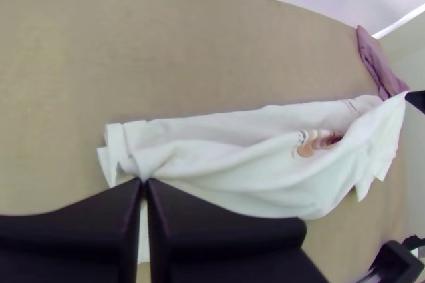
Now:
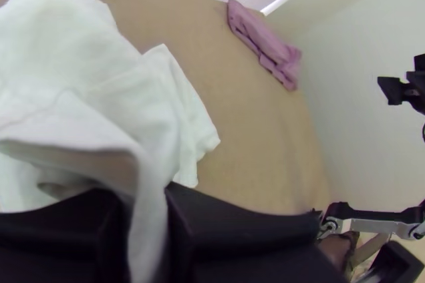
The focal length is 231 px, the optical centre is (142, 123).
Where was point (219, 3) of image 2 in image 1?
[351, 29]
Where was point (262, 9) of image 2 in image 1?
[375, 34]
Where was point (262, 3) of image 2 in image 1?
[376, 29]
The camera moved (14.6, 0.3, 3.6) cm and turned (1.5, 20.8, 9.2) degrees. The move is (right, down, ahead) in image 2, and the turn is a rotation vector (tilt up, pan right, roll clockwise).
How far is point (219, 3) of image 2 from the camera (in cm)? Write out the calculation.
Match in image 1: (351, 29)
Lens distortion: too large to triangulate
Estimated depth ≈ 55.9 cm
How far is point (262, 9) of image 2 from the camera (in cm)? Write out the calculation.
Match in image 1: (375, 34)
Lens distortion: too large to triangulate
Estimated depth ≈ 89.3 cm
